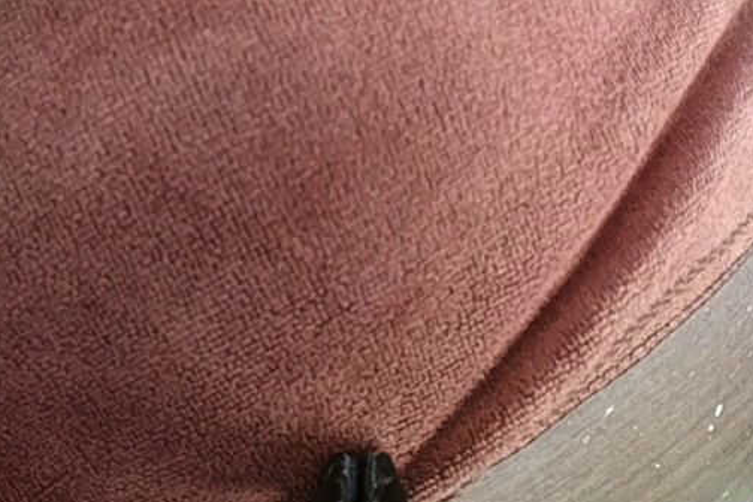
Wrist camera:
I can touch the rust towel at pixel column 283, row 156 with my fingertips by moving 13 millimeters to the left, 62 millimeters up and 15 millimeters forward.
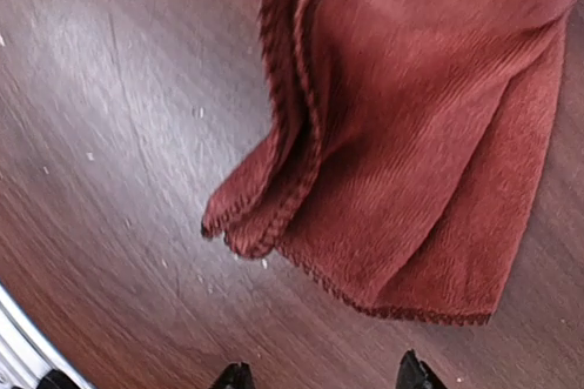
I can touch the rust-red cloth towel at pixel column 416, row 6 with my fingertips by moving 31 millimeters to the right, 87 millimeters up and 73 millimeters forward.
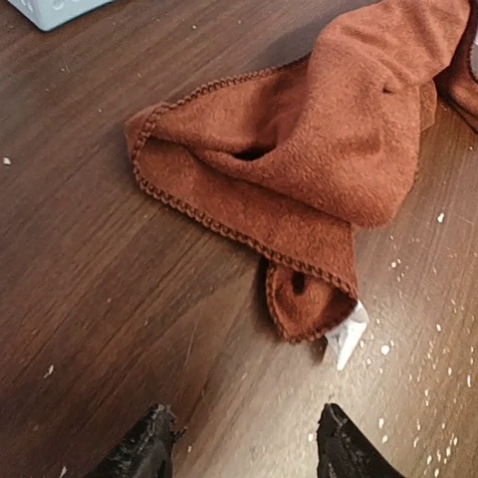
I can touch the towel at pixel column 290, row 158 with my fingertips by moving 19 millimeters to the right, 65 millimeters up and 79 millimeters forward.
